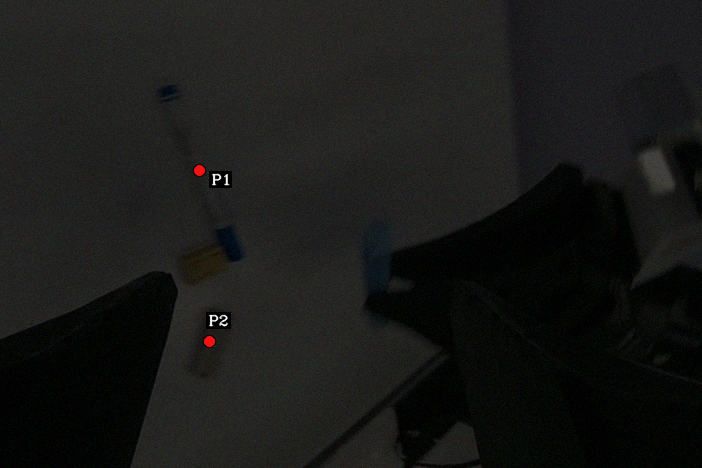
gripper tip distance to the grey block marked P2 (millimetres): 285
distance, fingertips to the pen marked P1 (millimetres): 272
